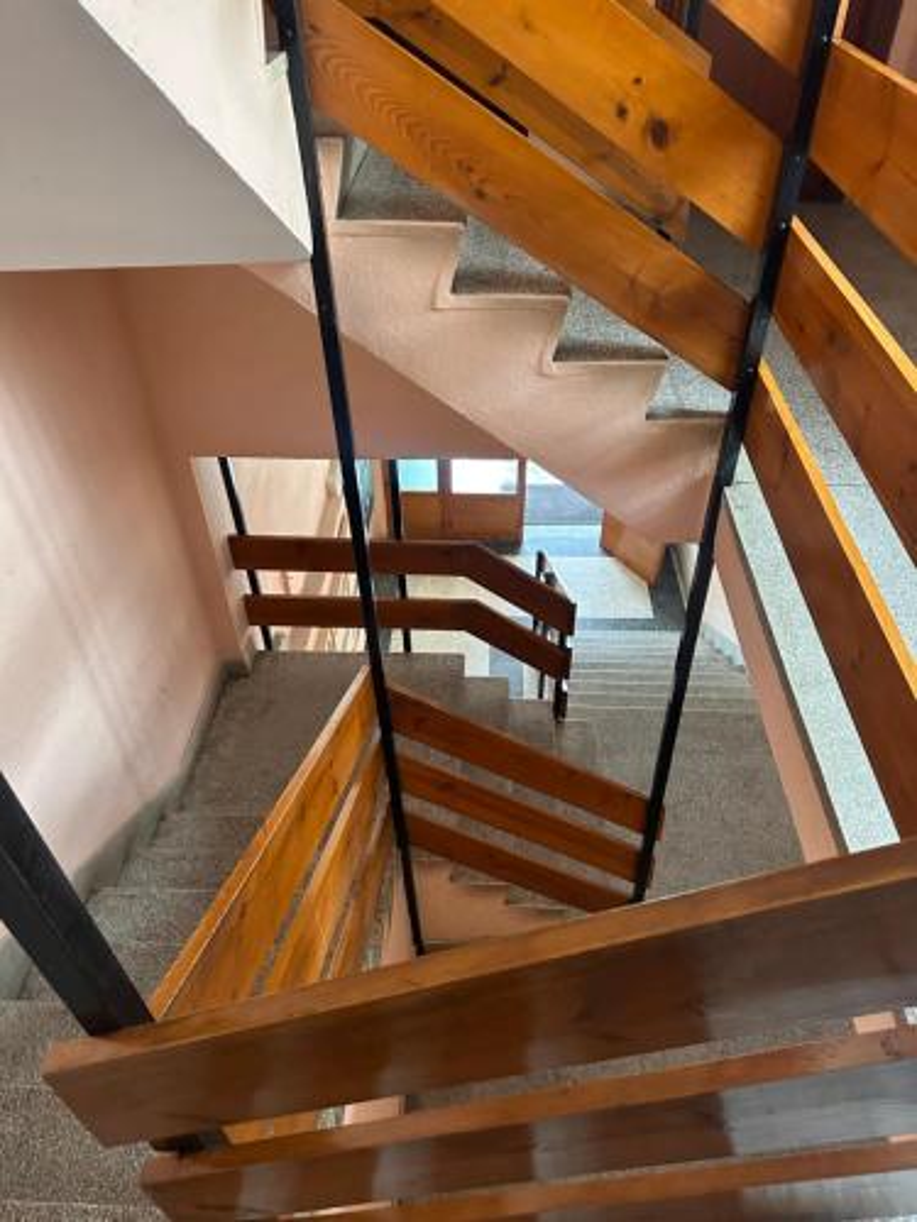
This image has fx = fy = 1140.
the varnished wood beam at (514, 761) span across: 0.5 ft
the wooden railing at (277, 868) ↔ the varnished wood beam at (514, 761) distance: 6.0 ft
